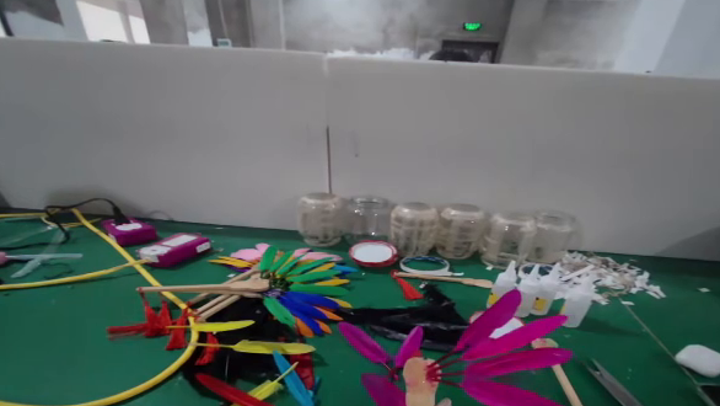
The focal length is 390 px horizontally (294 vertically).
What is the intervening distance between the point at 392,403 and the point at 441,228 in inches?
17.42

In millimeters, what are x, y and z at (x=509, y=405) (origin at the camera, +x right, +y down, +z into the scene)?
(86, 154, 194)

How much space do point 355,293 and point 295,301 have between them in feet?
0.293

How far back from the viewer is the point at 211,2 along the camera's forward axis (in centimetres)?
703.7

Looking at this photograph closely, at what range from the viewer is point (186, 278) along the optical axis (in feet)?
1.949

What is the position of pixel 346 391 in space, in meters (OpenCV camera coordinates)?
(-0.015, 0.243, 0.343)

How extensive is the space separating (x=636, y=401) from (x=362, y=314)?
12.53 inches

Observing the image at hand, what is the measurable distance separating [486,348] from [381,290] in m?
0.329

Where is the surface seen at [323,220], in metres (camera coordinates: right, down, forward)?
(-0.066, 0.046, 0.717)

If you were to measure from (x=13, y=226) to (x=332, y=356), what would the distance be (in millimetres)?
775

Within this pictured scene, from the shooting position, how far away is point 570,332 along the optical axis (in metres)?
0.455

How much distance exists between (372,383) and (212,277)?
0.404 m

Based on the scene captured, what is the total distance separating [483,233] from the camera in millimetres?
649

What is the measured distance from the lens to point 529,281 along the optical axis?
18.71 inches

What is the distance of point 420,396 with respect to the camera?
0.244m

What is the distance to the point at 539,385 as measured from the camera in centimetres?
35.7

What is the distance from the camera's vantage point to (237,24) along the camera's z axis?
24.241 ft

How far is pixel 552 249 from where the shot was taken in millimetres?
672
